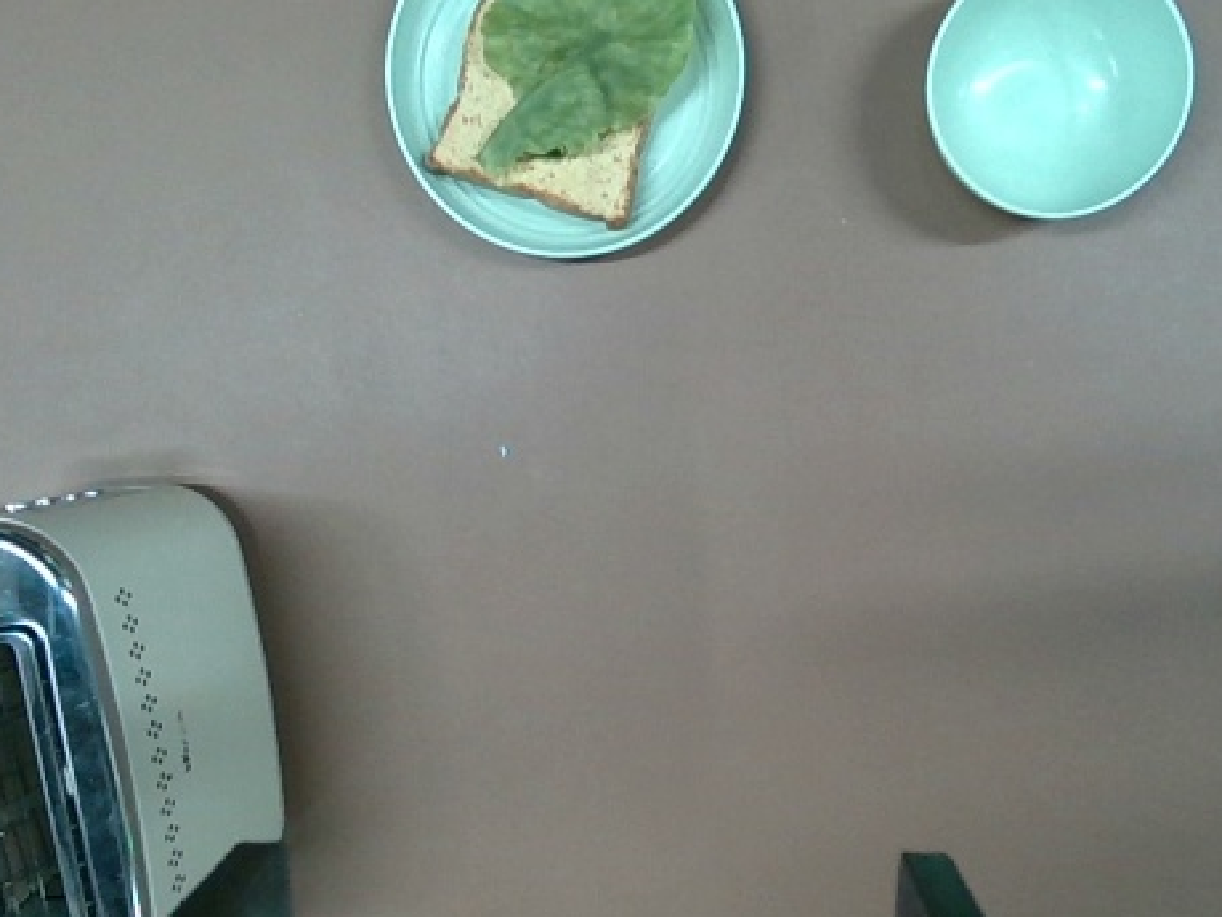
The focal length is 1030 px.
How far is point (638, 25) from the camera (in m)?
0.557
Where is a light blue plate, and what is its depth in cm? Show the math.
Location: (694, 123)
Opposite edges: (386, 70), (745, 70)
Span in the image = 745 - 386 = 359 px
Real span ~ 20.0 cm
Distance = focal length * real span / span in the image = 1030 * 20.0 / 359 = 57.4 cm
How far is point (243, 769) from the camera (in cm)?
58.1
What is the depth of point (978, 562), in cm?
61.0
